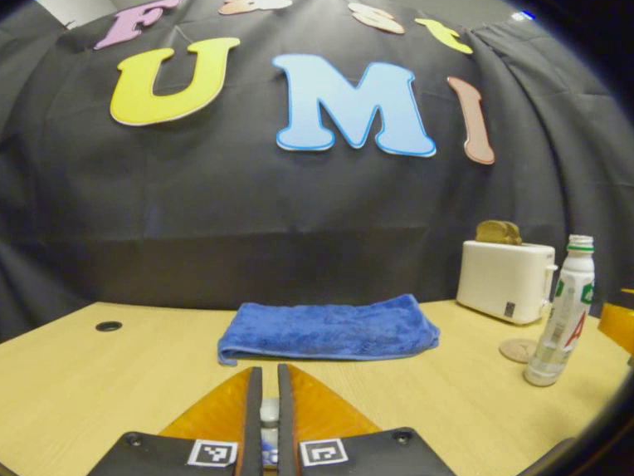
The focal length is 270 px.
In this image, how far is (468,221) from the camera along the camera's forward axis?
61.0 cm

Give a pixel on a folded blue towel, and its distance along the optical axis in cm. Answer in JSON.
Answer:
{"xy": [328, 328], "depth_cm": 41.4}

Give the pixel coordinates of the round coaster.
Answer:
(514, 350)

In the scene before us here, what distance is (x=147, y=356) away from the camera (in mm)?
311

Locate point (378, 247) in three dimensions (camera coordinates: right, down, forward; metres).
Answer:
(0.138, 0.021, 0.576)

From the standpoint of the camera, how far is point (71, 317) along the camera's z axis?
39.5cm

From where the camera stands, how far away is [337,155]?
54.8 centimetres

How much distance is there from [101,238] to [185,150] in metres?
0.315

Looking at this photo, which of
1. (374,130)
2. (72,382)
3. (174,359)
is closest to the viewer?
(72,382)

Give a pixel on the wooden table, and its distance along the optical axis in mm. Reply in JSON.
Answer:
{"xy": [64, 379], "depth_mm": 183}

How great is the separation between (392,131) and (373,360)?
536 millimetres

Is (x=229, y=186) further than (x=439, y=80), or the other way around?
(x=439, y=80)

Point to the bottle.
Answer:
(558,313)

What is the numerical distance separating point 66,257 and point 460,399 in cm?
88.3

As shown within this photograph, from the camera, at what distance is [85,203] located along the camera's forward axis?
0.460 metres

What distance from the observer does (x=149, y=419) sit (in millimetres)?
174

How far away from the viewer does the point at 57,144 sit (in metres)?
0.424

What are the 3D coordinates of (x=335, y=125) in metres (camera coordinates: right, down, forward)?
(0.052, -0.285, 0.546)

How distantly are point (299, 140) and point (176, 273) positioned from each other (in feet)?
1.411

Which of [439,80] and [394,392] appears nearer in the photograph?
[394,392]

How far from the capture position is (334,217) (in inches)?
21.83
